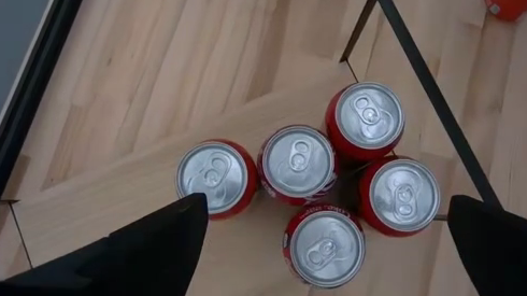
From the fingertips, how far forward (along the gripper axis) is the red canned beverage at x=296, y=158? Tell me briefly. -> Approx. 15.1 centimetres.
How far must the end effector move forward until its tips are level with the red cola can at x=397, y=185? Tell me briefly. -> Around 14.3 centimetres forward.
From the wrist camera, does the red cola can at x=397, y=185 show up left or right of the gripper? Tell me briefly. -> Right, as far as I can tell.
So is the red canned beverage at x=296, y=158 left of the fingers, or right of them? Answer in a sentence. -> That's left.
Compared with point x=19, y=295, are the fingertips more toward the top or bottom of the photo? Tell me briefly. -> The fingertips are closer to the top edge than point x=19, y=295.
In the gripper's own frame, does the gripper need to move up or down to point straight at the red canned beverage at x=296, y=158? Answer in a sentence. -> Move the gripper down.
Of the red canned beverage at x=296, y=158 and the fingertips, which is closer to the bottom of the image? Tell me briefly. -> The fingertips are nearer the bottom of the image than the red canned beverage at x=296, y=158.
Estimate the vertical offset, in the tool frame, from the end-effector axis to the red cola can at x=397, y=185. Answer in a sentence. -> Go 5.9 centimetres down.
